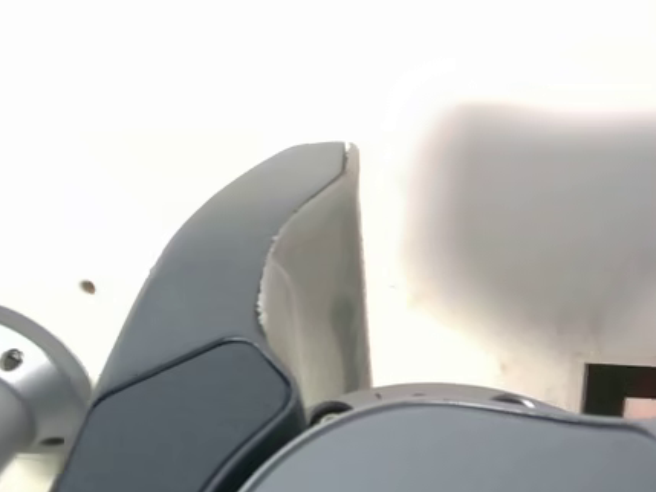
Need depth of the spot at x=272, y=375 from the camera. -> 0.070 m
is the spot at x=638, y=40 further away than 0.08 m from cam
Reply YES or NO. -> YES
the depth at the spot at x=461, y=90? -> 0.204 m
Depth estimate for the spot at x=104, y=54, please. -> 0.232 m
